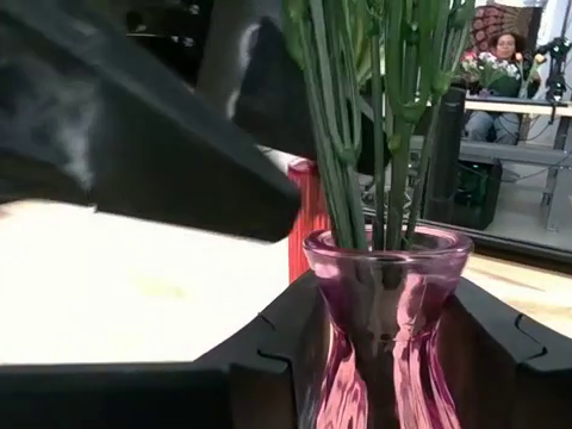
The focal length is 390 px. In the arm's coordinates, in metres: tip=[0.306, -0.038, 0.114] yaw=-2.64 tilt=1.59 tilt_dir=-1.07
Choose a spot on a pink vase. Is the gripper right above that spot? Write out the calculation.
Pink vase: at (387, 290)
Going straight down, the gripper lands at: (379, 282)
Offset right in the picture ~ -0.002 m
Offset up in the picture ~ -0.030 m
Picture right, in the arm's axes = (cos(yaw), sin(yaw)) = (cos(-2.64), sin(-2.64)) = (-0.877, -0.481)
Picture up, in the arm's axes = (-sin(yaw), cos(yaw)) = (0.481, -0.877)
Move = offset right * picture right + offset up * picture up = -0.002 * (-0.877, -0.481) + (-0.030) * (0.481, -0.877) = (-0.013, 0.027) m
Target = tip + move = (0.306, -0.038) + (-0.013, 0.027) = (0.293, -0.011) m
Length of the move = sqrt((-0.013)**2 + 0.027**2) = 0.030 m
Lined up (within 0.02 m)? 0.030 >= 0.02, so no
